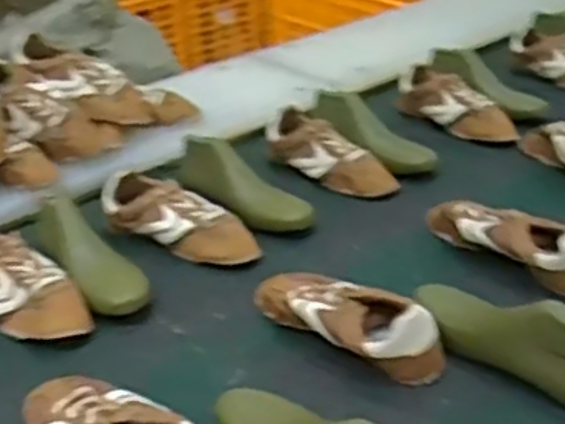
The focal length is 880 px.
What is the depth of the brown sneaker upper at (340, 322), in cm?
93.9
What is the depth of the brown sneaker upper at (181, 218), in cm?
113.5
